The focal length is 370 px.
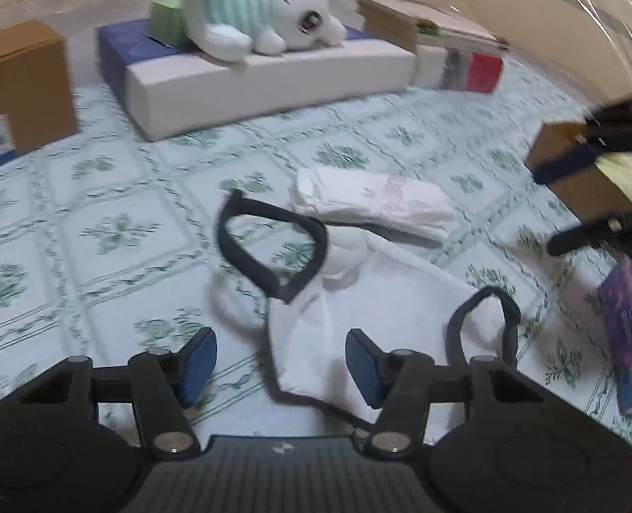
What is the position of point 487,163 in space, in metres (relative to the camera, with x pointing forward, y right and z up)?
(0.376, 0.193, 0.101)

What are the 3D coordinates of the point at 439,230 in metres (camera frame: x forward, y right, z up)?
(0.262, 0.090, 0.019)

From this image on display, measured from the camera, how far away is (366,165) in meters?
0.325

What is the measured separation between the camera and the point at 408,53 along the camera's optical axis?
0.429 m

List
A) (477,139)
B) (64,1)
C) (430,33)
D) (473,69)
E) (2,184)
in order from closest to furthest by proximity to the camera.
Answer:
(2,184)
(477,139)
(430,33)
(473,69)
(64,1)

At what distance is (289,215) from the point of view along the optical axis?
192mm

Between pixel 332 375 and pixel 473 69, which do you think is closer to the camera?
pixel 332 375

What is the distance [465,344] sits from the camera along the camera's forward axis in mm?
204

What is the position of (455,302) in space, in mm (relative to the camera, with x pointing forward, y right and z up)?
(226, 90, -30)

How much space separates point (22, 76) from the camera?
0.211 metres

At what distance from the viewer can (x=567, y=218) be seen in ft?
1.133

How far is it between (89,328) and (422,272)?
20.2 centimetres

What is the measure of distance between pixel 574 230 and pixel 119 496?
0.777 feet

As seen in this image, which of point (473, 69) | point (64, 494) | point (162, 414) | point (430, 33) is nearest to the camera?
point (64, 494)

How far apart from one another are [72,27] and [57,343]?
0.735 meters

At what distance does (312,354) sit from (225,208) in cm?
8.4

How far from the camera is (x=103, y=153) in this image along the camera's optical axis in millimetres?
272

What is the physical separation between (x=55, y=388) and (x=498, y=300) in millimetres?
244

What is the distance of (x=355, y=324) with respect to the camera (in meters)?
0.208

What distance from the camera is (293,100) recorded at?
361mm

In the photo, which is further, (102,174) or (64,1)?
(64,1)

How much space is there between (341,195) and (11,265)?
22.8 cm

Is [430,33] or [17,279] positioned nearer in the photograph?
[17,279]
